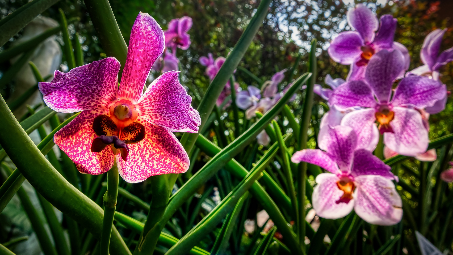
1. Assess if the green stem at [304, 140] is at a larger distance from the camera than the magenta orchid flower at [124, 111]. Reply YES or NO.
YES
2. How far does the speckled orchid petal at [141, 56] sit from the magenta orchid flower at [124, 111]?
2.3 centimetres
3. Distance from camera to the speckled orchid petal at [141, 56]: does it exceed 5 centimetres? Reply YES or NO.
YES
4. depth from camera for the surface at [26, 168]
9.7 centimetres
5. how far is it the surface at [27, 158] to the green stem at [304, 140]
17.4 centimetres
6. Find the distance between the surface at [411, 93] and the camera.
21.4 centimetres
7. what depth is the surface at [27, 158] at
9.8 centimetres
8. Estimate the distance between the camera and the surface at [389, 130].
20.6 centimetres
